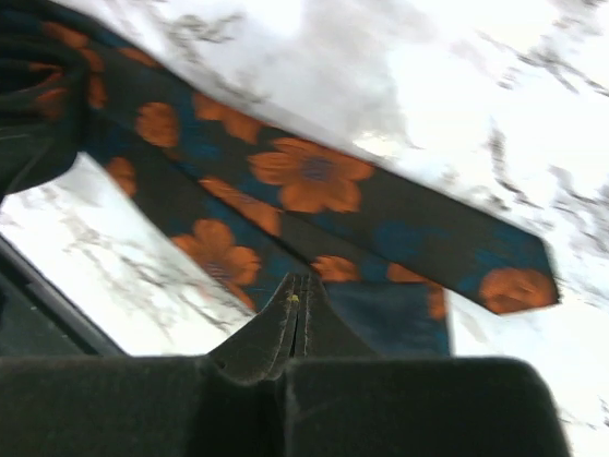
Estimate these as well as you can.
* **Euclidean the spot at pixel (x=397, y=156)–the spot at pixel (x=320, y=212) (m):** 0.039
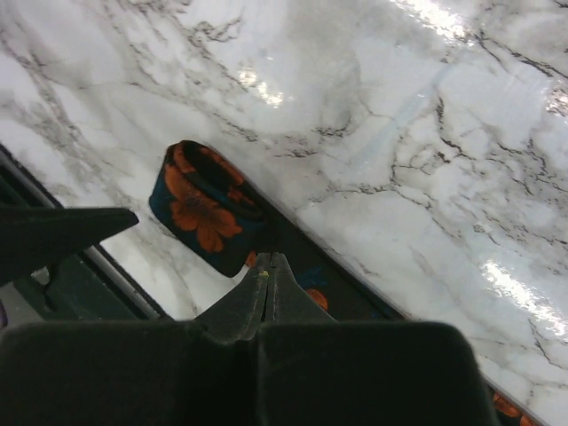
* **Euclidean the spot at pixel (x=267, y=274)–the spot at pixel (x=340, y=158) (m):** 0.087
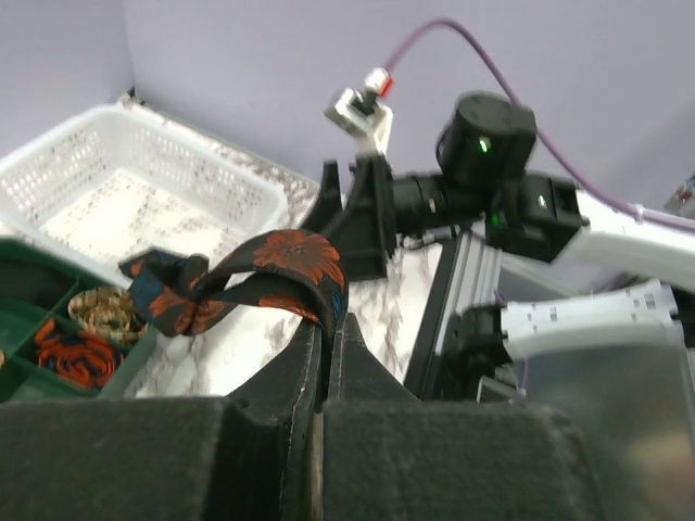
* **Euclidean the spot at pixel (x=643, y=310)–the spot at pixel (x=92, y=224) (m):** 0.759
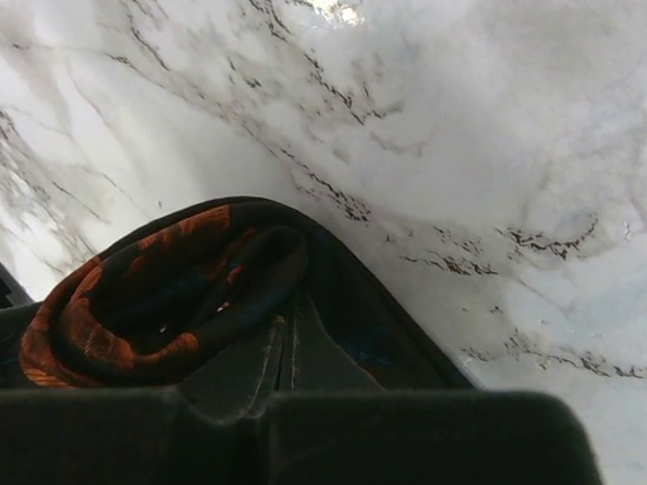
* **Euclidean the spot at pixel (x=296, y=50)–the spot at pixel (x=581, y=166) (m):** 0.074
